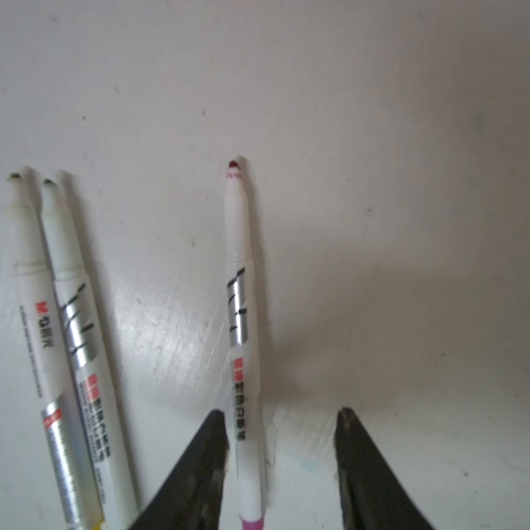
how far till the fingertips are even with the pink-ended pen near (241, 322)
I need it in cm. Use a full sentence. The forward offset of the pink-ended pen near (241, 322) from the gripper's fingertips along the gripper's axis is 2.5 centimeters.
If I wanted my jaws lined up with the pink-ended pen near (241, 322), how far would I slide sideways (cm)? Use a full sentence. To line the gripper up with the pink-ended pen near (241, 322), it needs to move 1.3 centimeters left.
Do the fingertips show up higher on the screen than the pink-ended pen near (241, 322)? No.
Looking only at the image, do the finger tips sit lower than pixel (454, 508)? No.
